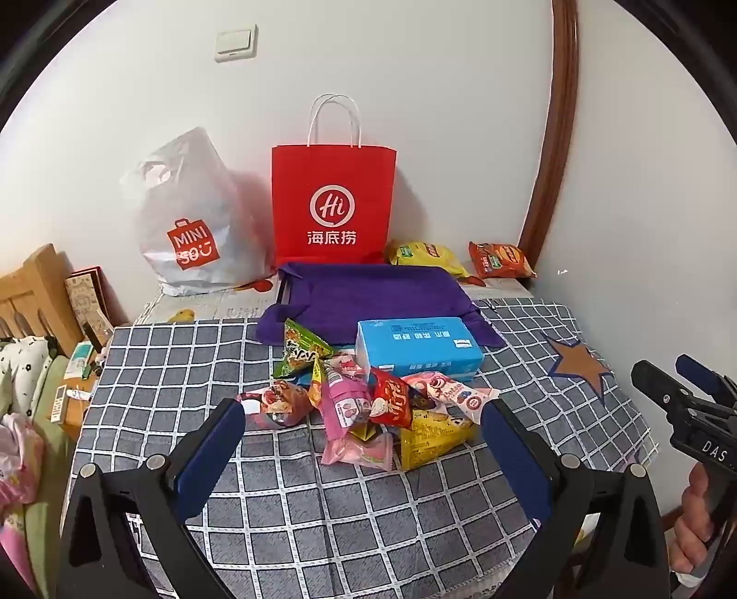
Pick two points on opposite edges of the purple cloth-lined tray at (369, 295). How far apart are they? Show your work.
Physical span ≈ 34.0 cm
Edge pixels: (274, 304), (478, 307)
Span in pixels = √((478 - 274)² + (307 - 304)²) = 204 px
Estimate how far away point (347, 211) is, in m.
0.51
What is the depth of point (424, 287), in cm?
57.4
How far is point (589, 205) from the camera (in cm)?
49.0
